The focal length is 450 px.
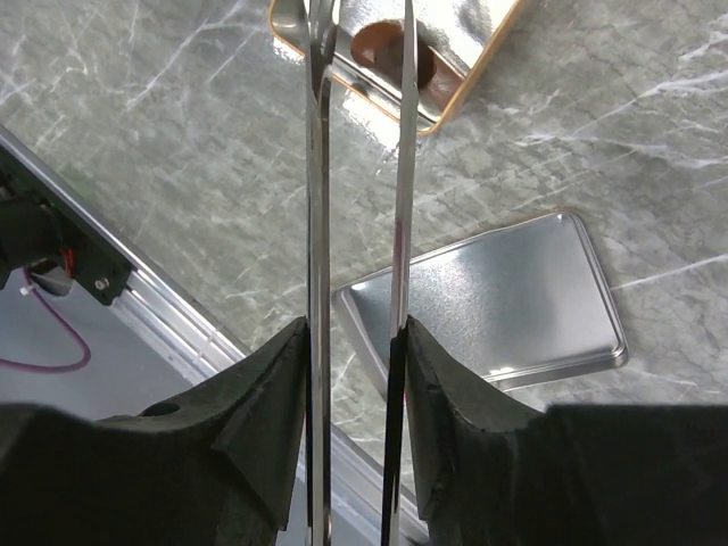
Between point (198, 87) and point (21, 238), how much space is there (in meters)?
0.233

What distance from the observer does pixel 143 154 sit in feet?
1.254

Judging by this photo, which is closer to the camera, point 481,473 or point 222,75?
point 481,473

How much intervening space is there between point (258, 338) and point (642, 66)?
0.359 meters

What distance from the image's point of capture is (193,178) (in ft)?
1.225

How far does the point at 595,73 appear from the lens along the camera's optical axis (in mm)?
246

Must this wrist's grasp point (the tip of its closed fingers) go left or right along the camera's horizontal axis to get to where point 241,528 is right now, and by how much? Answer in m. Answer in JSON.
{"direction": "left", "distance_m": 0.017}

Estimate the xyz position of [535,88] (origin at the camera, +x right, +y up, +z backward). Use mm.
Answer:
(95, 106, -259)

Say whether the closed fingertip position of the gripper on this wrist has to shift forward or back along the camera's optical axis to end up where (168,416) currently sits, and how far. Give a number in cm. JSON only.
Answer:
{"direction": "back", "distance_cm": 8.1}

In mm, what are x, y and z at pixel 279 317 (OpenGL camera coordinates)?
(-84, -43, -404)

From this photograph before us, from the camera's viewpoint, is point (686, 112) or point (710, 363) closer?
point (686, 112)

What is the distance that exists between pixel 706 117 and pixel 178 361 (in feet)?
1.612

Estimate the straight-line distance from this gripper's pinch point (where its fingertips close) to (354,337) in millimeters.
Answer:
236

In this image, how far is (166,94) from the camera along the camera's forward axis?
350 millimetres

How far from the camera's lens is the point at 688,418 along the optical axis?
0.109 feet

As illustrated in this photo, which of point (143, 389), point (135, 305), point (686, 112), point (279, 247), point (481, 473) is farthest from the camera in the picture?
point (143, 389)

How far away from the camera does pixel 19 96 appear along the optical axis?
408 millimetres

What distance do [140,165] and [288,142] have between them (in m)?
0.154

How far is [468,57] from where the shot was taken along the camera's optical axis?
26.1cm

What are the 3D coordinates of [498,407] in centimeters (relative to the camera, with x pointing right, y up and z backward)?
(2.1, -2.3, -7.5)

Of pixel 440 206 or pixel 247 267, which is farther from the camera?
pixel 247 267

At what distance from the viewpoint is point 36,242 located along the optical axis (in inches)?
16.66

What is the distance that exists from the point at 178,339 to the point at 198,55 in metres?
0.279

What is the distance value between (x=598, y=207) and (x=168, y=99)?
32.4 centimetres

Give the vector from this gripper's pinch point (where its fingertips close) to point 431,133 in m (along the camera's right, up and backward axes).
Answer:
(0.044, 0.108, -0.142)

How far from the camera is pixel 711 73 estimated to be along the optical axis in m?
0.228

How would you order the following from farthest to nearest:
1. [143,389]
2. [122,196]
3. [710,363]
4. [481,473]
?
[143,389] > [122,196] > [710,363] > [481,473]
